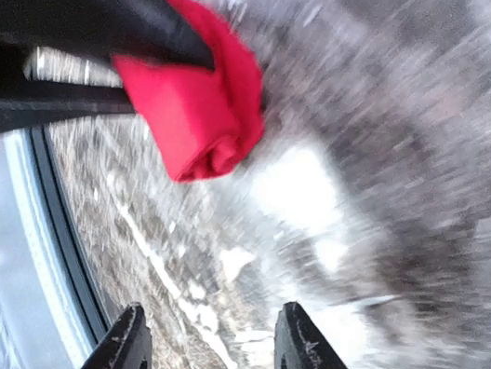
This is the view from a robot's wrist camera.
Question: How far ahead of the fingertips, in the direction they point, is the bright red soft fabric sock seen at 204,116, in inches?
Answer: 1.4 inches

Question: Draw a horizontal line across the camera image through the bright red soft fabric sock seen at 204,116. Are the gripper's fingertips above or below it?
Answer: below

